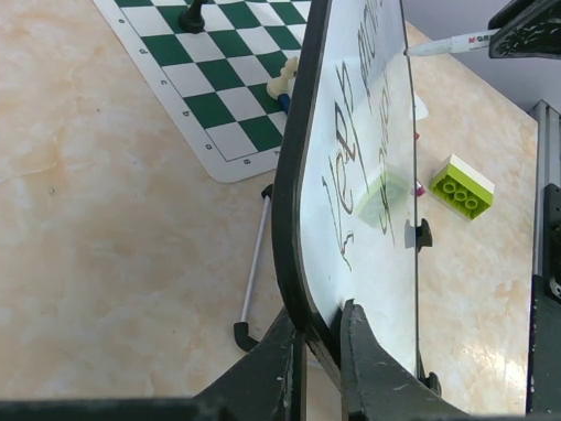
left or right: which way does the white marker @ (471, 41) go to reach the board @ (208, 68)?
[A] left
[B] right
A
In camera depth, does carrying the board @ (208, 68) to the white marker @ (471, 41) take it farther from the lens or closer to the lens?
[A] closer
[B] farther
A
